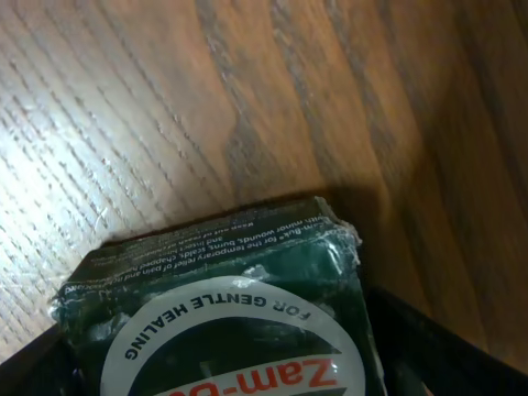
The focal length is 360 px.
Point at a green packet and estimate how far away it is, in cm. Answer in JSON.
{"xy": [211, 308], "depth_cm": 7.1}
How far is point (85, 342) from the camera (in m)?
0.07
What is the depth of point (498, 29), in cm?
8.1
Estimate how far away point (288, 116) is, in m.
0.09
